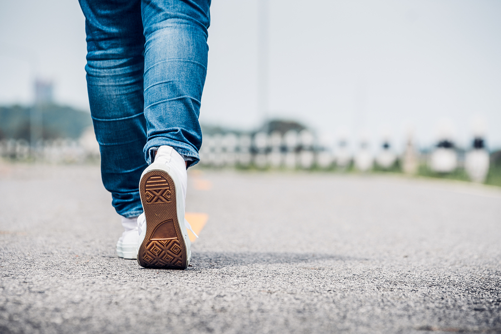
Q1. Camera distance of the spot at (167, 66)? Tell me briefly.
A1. About 1.4 meters.

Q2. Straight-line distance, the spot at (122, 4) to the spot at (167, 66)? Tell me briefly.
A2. 0.2 meters or so.

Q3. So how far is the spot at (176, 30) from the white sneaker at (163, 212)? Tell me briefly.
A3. It comes to 0.4 meters.

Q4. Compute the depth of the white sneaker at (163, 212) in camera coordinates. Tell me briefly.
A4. 1.3 meters.

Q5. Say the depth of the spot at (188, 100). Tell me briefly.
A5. Around 1.4 meters.

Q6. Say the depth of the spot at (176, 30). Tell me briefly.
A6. 1.4 meters or so.

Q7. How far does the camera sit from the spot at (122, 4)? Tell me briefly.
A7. It's roughly 1.5 meters from the lens.

